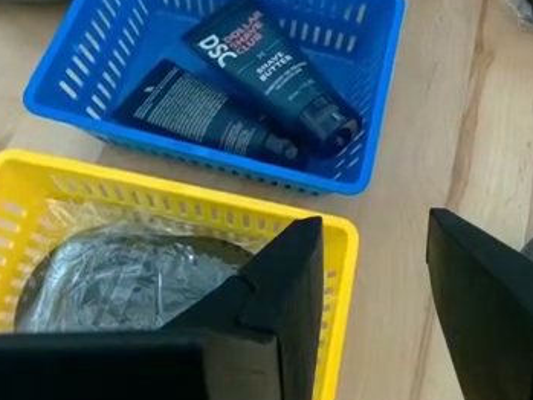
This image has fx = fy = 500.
Does the ray from the fingers go within 0.05 meters of the blue tray at pixel (77, 90)? True or false? Answer: false
Would the gripper still be short of the blue tray at pixel (77, 90) after advancing 0.07 meters in the direction it points? True or false? Answer: true
